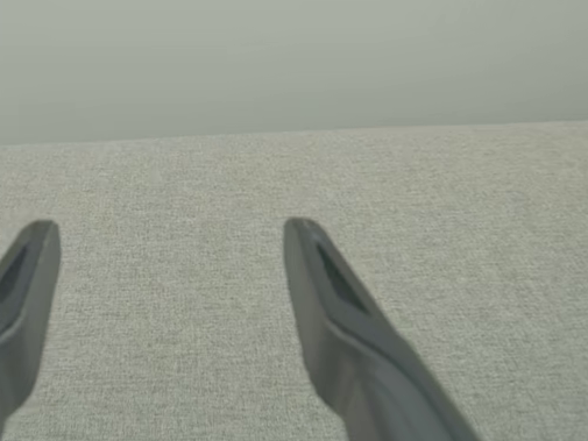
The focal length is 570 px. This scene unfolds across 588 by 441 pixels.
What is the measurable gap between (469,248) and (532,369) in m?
0.08

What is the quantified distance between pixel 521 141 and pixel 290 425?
0.32 metres

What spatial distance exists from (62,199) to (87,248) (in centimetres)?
6.0

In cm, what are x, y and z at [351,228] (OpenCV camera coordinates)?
(3.2, 0.5, 36.1)

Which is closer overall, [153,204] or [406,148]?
[153,204]

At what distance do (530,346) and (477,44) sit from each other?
454 millimetres

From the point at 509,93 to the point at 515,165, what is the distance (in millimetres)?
307

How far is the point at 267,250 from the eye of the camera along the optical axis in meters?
0.34

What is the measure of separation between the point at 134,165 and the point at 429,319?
227mm

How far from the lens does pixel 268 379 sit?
27.0 centimetres

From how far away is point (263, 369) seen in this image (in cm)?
27.3

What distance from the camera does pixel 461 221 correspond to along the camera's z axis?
1.235 feet

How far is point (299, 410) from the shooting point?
26.0 centimetres

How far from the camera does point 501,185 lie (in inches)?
16.34

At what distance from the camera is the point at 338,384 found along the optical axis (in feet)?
0.28

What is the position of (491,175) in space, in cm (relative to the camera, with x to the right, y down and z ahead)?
(12.9, -3.1, 42.6)

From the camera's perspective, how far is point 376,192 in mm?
396

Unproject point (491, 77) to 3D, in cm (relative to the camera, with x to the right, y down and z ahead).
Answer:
(21.5, -16.1, 69.9)

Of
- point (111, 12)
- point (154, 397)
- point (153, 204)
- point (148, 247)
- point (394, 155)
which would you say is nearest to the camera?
point (154, 397)

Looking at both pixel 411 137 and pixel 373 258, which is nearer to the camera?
pixel 373 258

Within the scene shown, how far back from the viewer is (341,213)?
1.222ft

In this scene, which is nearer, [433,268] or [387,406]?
[387,406]

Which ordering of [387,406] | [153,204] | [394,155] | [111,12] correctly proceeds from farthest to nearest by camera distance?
[111,12]
[394,155]
[153,204]
[387,406]
